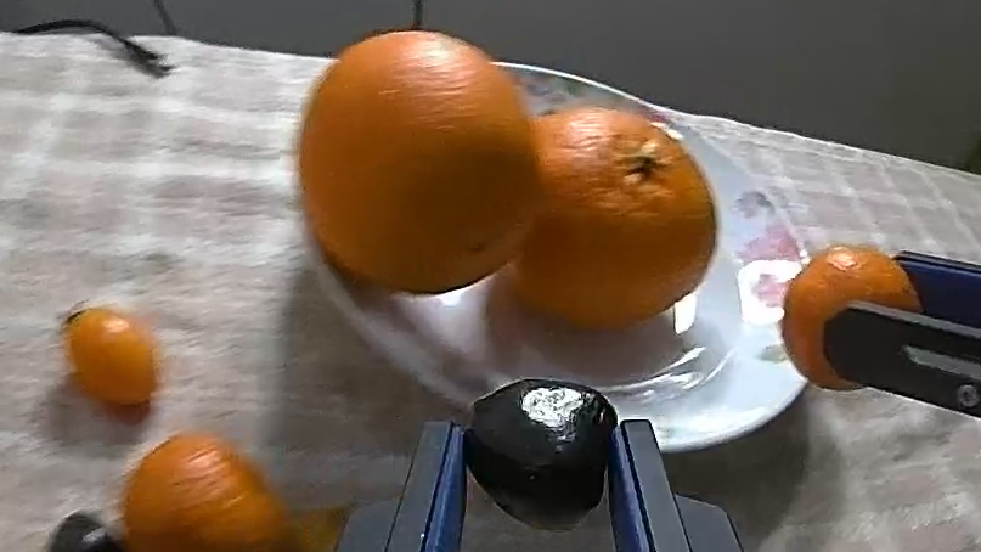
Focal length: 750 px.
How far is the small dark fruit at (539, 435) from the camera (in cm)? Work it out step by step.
Real size ≈ 2.4 cm
Edges: (522, 521), (551, 379)
Size in the image = √((551 - 522)² + (521 - 379)²) = 145 px
Distance from the camera = focal length × real size / size in the image = 750 × 2.4 / 145 = 12.4 cm
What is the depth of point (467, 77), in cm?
18.0
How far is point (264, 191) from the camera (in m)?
0.26
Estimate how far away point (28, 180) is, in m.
0.22
